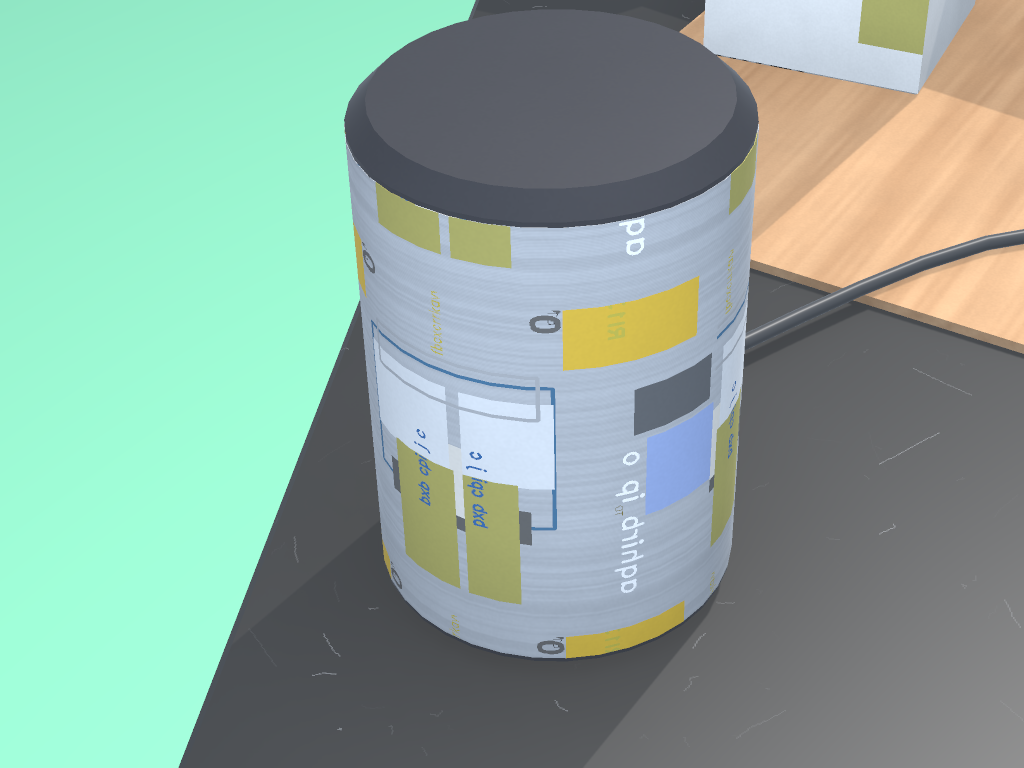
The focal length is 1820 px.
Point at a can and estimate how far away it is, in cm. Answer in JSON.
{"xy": [554, 324], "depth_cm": 30.9}
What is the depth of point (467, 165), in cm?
30.4
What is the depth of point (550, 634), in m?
0.354
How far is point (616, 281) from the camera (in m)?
0.306
